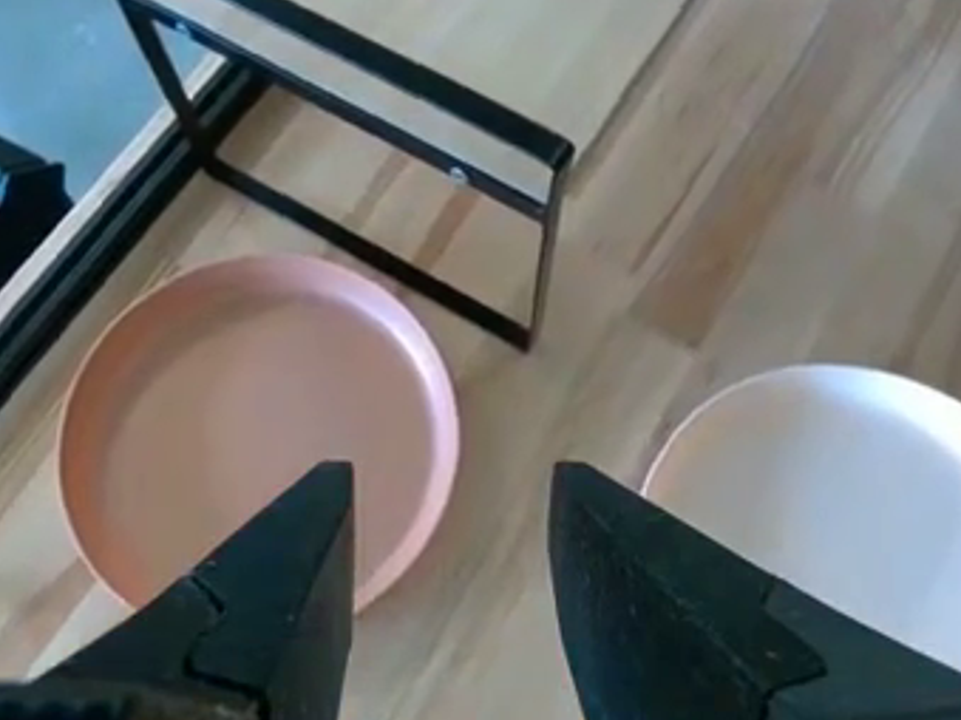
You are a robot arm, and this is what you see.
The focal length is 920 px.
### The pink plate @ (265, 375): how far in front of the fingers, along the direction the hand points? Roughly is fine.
325 millimeters.

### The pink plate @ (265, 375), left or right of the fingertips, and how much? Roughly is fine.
Left: 68 millimeters.

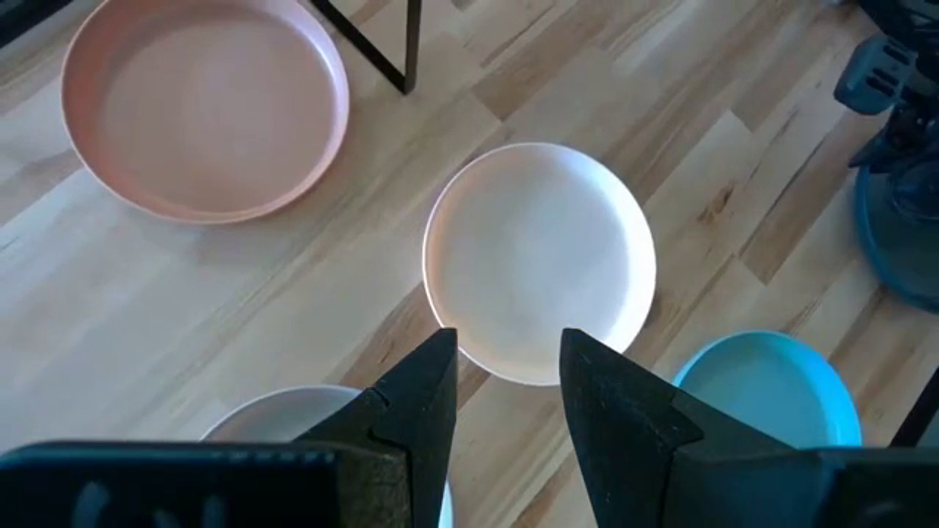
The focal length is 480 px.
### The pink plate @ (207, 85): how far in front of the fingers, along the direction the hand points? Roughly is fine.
276 millimeters.

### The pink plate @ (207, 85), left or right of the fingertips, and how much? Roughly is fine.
Left: 207 millimeters.

